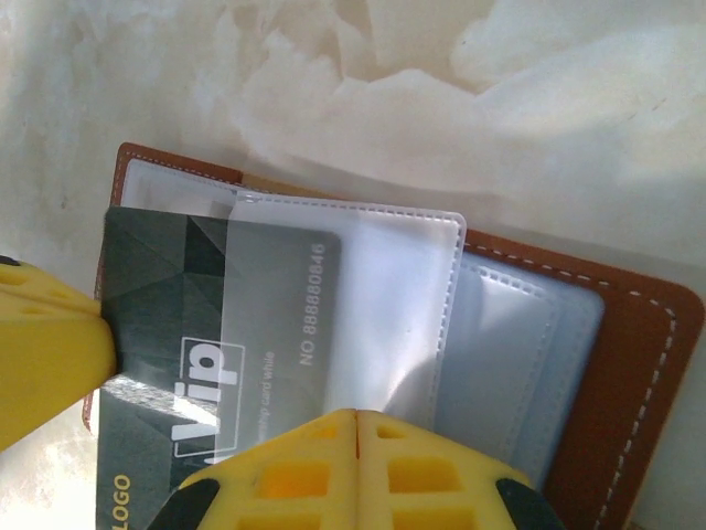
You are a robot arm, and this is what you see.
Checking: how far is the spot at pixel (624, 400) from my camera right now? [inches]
2.8 inches.

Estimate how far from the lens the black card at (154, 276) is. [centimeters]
9.7 centimeters.

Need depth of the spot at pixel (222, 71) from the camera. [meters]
0.127 meters.

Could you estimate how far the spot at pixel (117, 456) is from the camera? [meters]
0.104 meters.

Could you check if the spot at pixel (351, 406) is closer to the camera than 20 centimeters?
Yes.

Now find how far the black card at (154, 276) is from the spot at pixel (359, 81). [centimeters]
6.5 centimeters.

